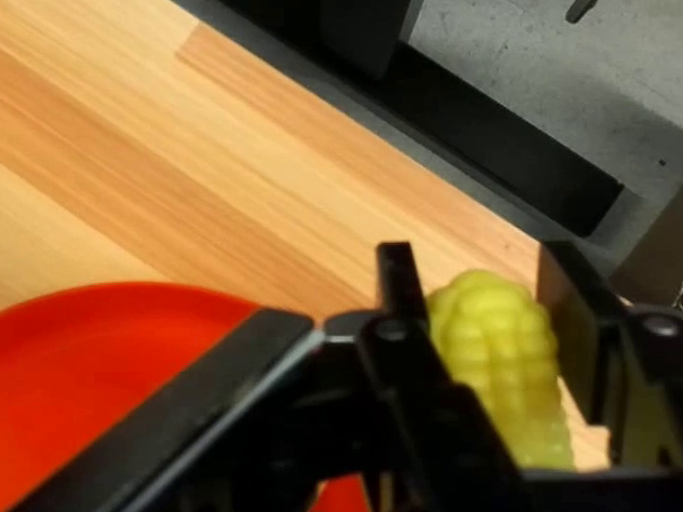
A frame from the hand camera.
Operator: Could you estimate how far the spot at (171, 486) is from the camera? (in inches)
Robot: 3.6 in, roughly.
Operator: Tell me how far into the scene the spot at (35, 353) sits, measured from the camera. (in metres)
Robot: 0.249 m or so.
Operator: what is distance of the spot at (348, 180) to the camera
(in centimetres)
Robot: Close to 27.0 cm.
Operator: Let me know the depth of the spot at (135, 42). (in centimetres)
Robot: The camera is 26.7 cm from the spot at (135, 42).
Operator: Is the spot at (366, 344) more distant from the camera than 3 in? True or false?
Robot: True.
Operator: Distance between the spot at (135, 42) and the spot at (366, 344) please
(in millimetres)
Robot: ~184 mm
